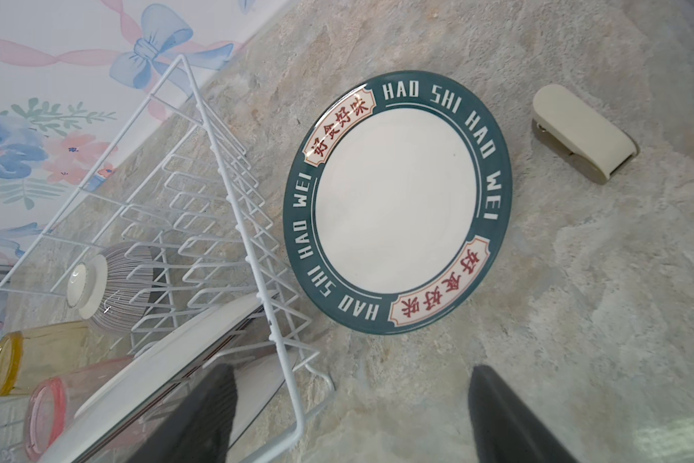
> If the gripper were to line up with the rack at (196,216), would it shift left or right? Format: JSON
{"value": "left"}
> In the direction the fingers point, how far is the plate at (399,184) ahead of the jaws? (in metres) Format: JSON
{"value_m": 0.200}
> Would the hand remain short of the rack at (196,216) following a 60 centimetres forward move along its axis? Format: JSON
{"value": false}
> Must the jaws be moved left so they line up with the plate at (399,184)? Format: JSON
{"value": false}
